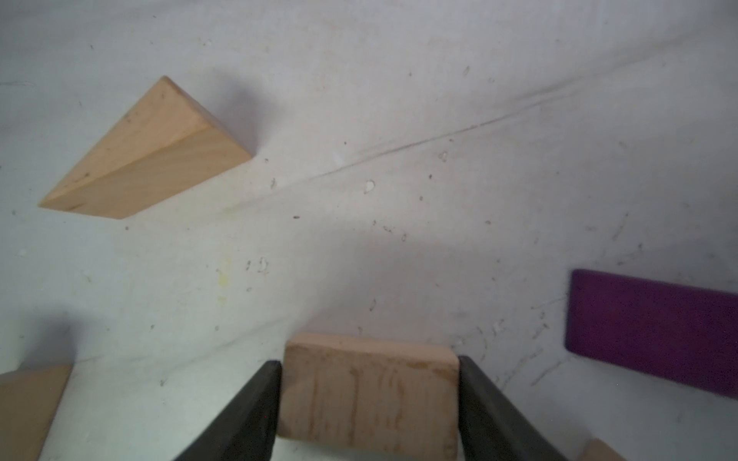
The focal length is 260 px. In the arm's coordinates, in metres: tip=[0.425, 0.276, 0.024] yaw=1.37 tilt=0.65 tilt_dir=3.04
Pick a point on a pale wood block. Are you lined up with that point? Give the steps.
Pale wood block: pixel (368, 400)
Going straight down, the gripper lands at: (366, 374)
Offset right in the picture: about 0.002 m
Offset up in the picture: about -0.003 m
Picture right, in the arm's axes = (cos(yaw), sin(yaw)) = (cos(1.37), sin(1.37)) = (0.199, 0.980)
Picture up, in the arm's axes = (-sin(yaw), cos(yaw)) = (-0.980, 0.199)
Move = offset right * picture right + offset up * picture up = 0.002 * (0.199, 0.980) + (-0.003) * (-0.980, 0.199) = (0.003, 0.001) m
Goal = tip + move = (0.425, 0.276) + (0.003, 0.001) = (0.428, 0.277) m
Distance to move = sqrt(0.003^2 + 0.001^2) = 0.003 m
Lined up (within 0.02 m)? 0.003 < 0.02, so yes
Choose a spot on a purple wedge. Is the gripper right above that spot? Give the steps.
Purple wedge: pixel (655, 331)
Going straight down, the gripper lands at: (366, 374)
Offset right in the picture: about 0.097 m
Offset up in the picture: about 0.017 m
Picture right, in the arm's axes = (cos(yaw), sin(yaw)) = (cos(1.37), sin(1.37)) = (0.199, 0.980)
Picture up, in the arm's axes = (-sin(yaw), cos(yaw)) = (-0.980, 0.199)
Move = offset right * picture right + offset up * picture up = 0.097 * (0.199, 0.980) + 0.017 * (-0.980, 0.199) = (0.003, 0.098) m
Goal = tip + move = (0.425, 0.276) + (0.003, 0.098) = (0.428, 0.374) m
Distance to move = sqrt(0.003^2 + 0.098^2) = 0.098 m
Lined up (within 0.02 m)? 0.098 >= 0.02, so no
